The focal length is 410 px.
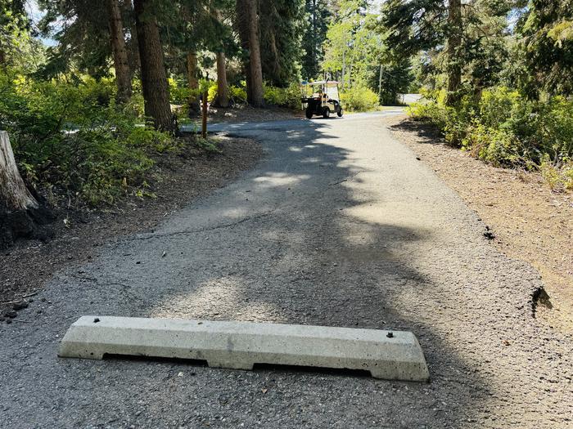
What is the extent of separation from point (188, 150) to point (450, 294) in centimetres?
754

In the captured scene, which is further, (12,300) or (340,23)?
(340,23)

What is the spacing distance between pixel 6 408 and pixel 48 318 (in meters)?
1.04

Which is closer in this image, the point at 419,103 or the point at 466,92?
the point at 466,92

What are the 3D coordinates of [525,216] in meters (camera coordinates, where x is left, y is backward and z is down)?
(-3.36, -5.74, 0.03)

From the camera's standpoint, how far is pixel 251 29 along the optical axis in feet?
70.6

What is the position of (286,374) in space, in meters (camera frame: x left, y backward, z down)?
(0.00, -2.50, 0.98)

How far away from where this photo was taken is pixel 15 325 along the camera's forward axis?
10.1ft

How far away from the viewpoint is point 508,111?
10.4 meters

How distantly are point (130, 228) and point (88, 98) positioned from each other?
13.3 ft

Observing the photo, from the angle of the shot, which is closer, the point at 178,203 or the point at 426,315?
the point at 426,315

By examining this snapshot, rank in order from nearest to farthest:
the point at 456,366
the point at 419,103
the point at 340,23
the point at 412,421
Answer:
the point at 412,421
the point at 456,366
the point at 419,103
the point at 340,23

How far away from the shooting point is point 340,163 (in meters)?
9.21

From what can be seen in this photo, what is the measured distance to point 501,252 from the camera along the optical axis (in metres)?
4.29

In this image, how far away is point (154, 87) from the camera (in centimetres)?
985

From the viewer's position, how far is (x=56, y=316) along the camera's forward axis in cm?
320

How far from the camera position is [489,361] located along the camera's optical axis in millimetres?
2564

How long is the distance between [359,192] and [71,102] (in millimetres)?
4895

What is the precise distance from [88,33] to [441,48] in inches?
547

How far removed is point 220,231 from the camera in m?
5.09

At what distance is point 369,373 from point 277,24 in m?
24.6

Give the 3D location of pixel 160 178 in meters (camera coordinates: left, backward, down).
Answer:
(2.25, -7.28, -0.64)

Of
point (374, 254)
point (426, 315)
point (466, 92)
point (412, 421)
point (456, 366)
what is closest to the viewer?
point (412, 421)
